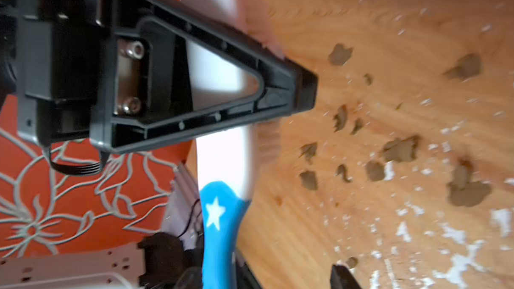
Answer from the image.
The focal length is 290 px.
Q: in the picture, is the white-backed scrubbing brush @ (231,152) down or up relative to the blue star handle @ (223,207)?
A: up
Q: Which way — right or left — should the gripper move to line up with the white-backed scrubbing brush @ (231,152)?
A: left
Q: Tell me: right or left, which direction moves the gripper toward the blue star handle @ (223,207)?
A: left
